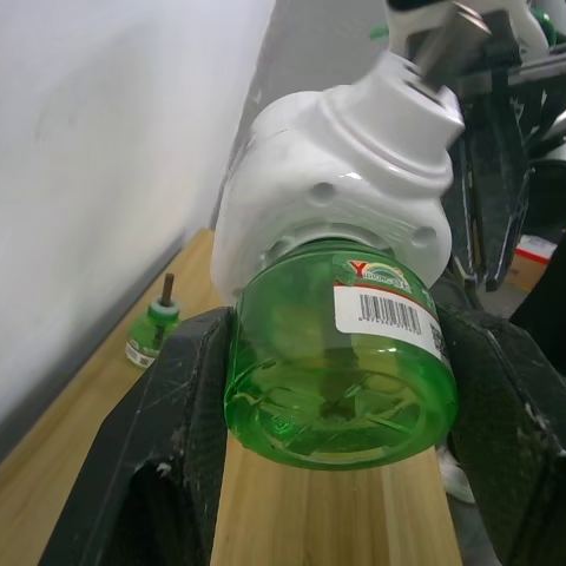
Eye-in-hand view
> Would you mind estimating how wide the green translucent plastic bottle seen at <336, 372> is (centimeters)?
3.8 cm
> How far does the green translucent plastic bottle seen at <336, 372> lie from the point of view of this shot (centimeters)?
7.5 cm
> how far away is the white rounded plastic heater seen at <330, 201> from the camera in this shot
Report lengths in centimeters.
9.4 cm
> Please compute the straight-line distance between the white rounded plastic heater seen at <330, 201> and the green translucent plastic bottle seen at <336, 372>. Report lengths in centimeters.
3.7 cm
